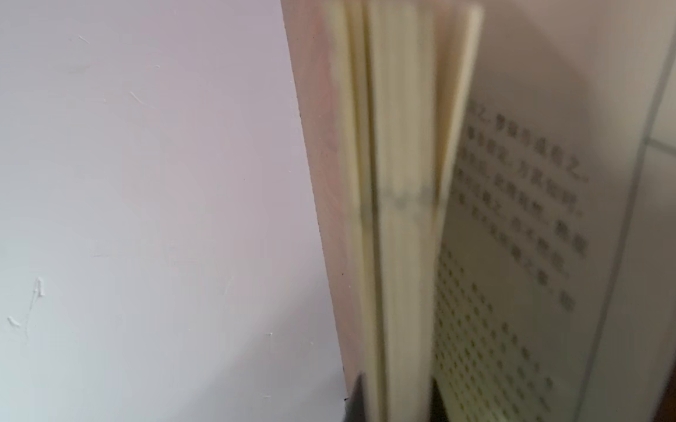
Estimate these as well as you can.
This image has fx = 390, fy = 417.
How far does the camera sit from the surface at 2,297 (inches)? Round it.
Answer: About 21in.
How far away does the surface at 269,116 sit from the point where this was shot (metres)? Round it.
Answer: Its depth is about 0.55m.
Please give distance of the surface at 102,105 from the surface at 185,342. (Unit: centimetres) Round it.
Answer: Around 31cm.
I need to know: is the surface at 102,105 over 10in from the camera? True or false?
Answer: true
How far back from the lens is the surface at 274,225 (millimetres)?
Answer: I'd say 570mm.
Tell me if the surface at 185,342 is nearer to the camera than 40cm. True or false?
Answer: false
